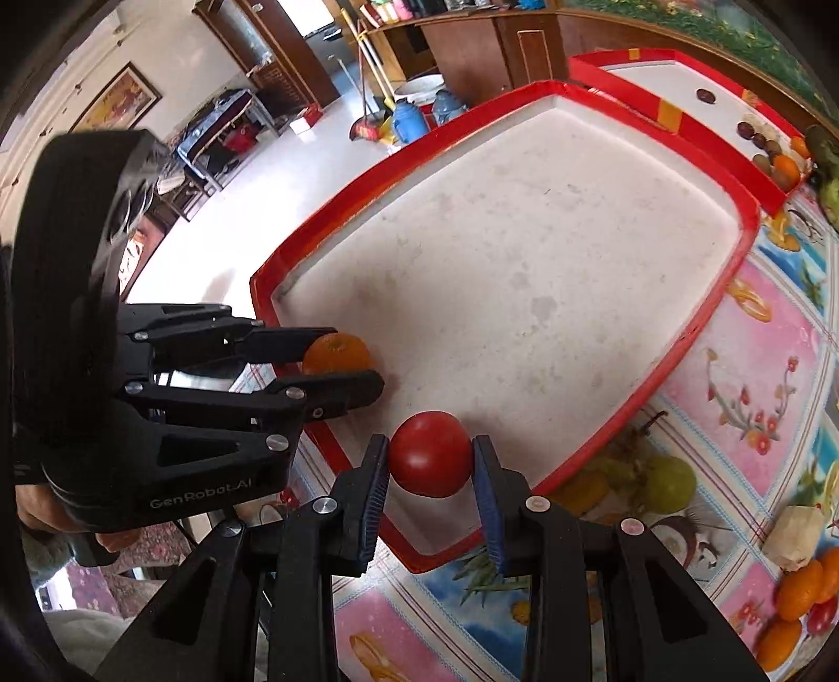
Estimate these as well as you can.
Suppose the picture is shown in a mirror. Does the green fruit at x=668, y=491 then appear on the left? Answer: Yes
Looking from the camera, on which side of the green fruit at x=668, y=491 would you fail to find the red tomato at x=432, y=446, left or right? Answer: Right
